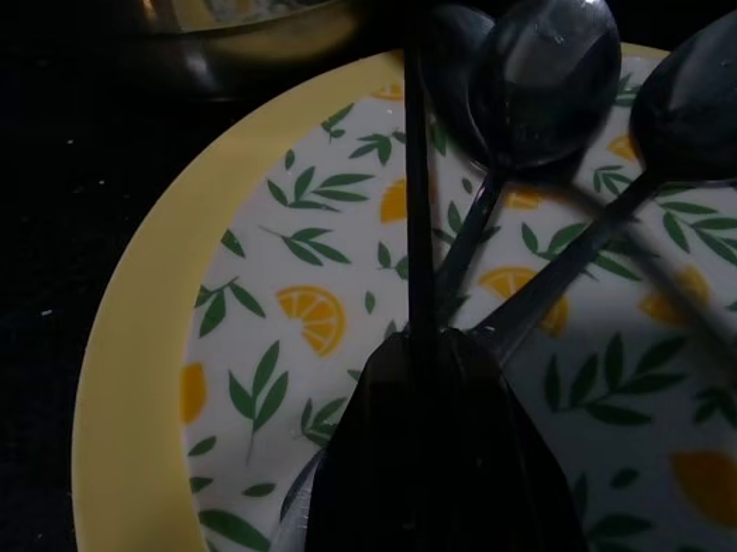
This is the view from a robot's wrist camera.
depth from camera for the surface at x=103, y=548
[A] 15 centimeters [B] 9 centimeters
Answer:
B
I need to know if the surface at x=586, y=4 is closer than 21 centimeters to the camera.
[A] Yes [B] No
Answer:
A
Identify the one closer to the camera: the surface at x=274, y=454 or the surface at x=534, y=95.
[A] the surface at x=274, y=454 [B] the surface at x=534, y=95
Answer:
A
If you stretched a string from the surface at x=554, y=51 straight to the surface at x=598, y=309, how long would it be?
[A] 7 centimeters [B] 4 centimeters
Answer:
A
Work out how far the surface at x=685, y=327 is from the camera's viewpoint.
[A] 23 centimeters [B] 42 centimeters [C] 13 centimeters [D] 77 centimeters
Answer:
C
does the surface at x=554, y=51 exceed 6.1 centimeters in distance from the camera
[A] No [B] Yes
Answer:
B
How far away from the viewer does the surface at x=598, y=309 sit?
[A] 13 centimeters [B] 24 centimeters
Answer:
A
